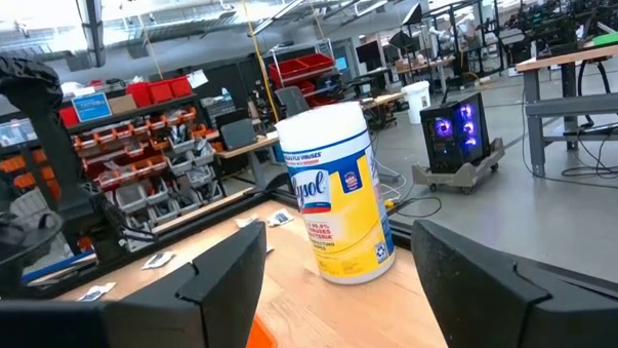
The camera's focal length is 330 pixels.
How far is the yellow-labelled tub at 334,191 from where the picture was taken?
37.6 cm, roughly.
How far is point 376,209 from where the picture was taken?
40.4 cm, roughly.
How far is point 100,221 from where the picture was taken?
64.8 cm, roughly.
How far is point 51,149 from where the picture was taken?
61.2 cm, roughly.
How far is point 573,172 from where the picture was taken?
219.7 cm, roughly.
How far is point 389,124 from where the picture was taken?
469.9 cm, roughly.
